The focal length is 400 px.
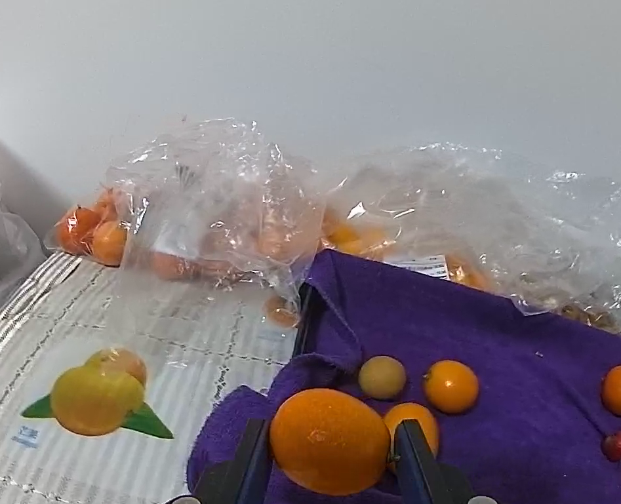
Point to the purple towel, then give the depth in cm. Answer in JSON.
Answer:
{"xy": [530, 398], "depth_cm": 25.2}

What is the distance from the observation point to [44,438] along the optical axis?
0.515 feet

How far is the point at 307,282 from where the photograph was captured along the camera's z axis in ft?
0.886

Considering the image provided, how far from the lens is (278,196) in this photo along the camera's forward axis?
0.317m

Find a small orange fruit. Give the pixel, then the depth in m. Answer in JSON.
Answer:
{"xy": [451, 386], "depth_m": 0.216}

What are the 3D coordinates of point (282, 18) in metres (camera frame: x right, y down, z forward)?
(-0.028, -0.222, 0.334)

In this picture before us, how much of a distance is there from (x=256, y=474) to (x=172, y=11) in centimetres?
40.2

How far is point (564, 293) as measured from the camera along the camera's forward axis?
329mm

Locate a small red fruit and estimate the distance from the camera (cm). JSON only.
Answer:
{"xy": [616, 445], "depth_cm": 19.9}

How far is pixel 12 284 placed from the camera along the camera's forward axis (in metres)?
0.351

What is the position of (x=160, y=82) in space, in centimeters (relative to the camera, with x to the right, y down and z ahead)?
(-15.0, -17.6, 36.5)

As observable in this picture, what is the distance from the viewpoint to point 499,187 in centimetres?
36.4

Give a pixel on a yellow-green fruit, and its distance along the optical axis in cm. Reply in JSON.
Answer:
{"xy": [382, 376], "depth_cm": 21.8}

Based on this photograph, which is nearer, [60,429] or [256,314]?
[60,429]

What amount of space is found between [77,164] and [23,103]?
4.50 inches

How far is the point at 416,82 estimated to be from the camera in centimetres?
35.5

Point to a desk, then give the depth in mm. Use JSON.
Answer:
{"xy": [12, 496], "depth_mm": 123}

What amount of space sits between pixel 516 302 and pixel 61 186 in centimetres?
49.7

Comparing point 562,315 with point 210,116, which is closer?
point 562,315

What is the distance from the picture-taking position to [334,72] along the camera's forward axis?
14.04 inches

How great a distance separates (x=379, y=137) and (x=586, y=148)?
234mm

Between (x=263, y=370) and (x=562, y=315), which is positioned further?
(x=562, y=315)
